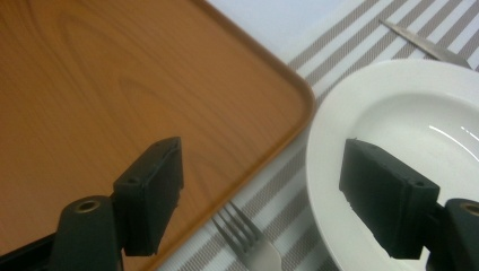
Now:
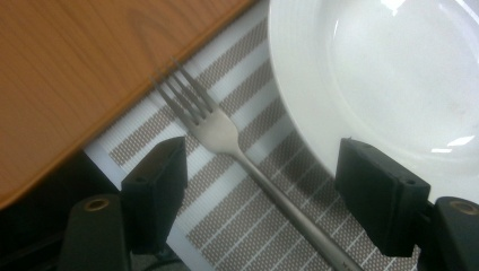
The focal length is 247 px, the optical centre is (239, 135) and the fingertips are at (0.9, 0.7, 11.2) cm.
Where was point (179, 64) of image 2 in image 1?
[229, 198]
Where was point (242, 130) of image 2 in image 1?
[284, 255]
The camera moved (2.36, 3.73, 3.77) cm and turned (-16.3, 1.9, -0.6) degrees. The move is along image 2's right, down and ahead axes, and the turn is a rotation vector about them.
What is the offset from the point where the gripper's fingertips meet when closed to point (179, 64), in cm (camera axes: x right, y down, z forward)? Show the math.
Same point in image 1: (229, 198)
Lens distortion: small
Corrected for the turn = (229, 198) rotated by (16.3, -1.9, 0.6) degrees = (221, 126)
Disparity in y = 126 - 64 = 62 px
Pixels from centre = 126 - 135 = -9 px
Depth = (focal length * move down - pixels from centre * move ahead) / disparity = (247 * 3.73 - (-9) * 3.77) / 62 = (921.31 - (-33.93)) / 62 = 955.24 / 62 = 15.4 cm
Right of the camera = (x - centre x) * depth / focal length = (179 - 239) * 15.4 / 247 = -3.7 cm
Down from the camera = (y - centre y) * depth / focal length = (64 - 135) * 15.4 / 247 = -4.4 cm
Offset = (right, down, depth) - fingertips = (-3.7, -4.4, 15.4) - (0.9, 0.7, 11.2) = (-4.6, -5.1, 4.2) cm
Between the fingers? no
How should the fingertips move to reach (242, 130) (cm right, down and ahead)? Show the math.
Same point in image 1: (284, 255)
Lens distortion: small
Corrected for the turn = (284, 255) rotated by (16.3, -1.9, 0.6) degrees = (271, 177)
Disparity in y = 177 - 130 = 47 px
Pixels from centre = 177 - 135 = 42 px
Depth = (focal length * move down - pixels from centre * move ahead) / disparity = (247 * 3.73 - 42 * 3.77) / 47 = (921.31 - 158.34) / 47 = 762.97 / 47 = 16.2 cm
Right of the camera = (x - centre x) * depth / focal length = (242 - 239) * 16.2 / 247 = 0.2 cm
Down from the camera = (y - centre y) * depth / focal length = (130 - 135) * 16.2 / 247 = -0.3 cm
Offset = (right, down, depth) - fingertips = (0.2, -0.3, 16.2) - (0.9, 0.7, 11.2) = (-0.7, -1.0, 5.0) cm
Between the fingers? no
